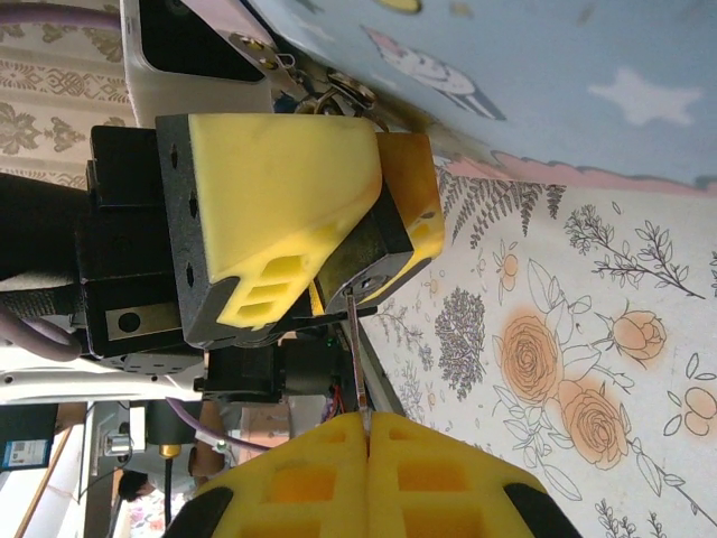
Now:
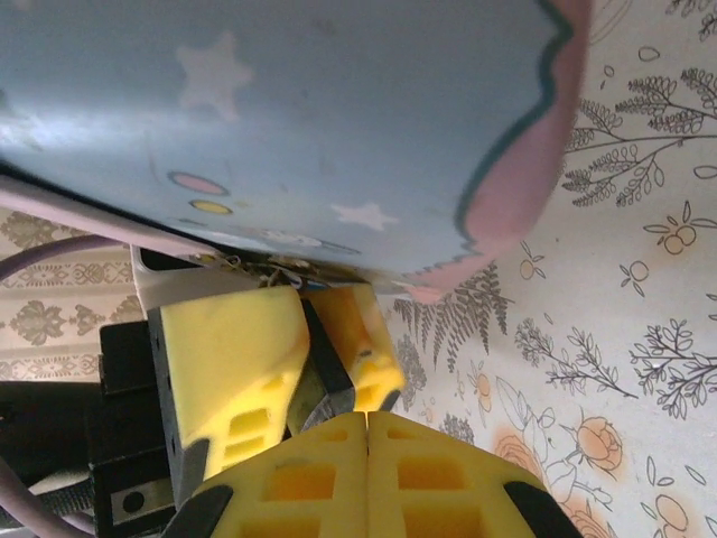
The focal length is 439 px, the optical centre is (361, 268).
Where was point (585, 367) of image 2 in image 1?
[648, 262]
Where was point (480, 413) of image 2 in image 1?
[498, 291]
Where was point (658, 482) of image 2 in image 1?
[696, 376]
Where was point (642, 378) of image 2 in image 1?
[716, 281]
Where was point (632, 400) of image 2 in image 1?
[696, 300]
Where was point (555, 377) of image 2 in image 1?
[605, 267]
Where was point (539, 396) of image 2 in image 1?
[578, 283]
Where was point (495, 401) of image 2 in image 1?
[521, 282]
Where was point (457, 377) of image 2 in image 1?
[479, 253]
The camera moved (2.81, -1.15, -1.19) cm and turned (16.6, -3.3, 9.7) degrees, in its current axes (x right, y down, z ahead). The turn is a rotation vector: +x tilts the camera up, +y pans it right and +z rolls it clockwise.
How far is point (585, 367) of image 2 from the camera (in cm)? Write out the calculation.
Match in image 1: (648, 262)
Lens distortion: small
Corrected for the turn = (648, 262) rotated by (-16.6, 3.3, -9.7) degrees = (698, 339)
Disparity in x = 698 - 585 = 113 px
Pixels from centre = 698 - 361 = 337 px
Depth = (focal length · move right - pixels from centre · move ahead) / disparity = (439 · 2.81 - 337 · (-1.19)) / 113 = (1233.59 - (-401.03)) / 113 = 1634.62 / 113 = 14.5 cm
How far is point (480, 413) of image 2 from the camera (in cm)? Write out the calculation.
Match in image 1: (498, 291)
Lens distortion: small
Corrected for the turn = (498, 291) rotated by (-16.6, 3.3, -9.7) degrees = (548, 397)
Disparity in x = 548 - 480 = 68 px
Pixels from centre = 548 - 361 = 187 px
Depth = (focal length · move right - pixels from centre · move ahead) / disparity = (439 · 2.81 - 187 · (-1.19)) / 68 = (1233.59 - (-222.53)) / 68 = 1456.12 / 68 = 21.4 cm
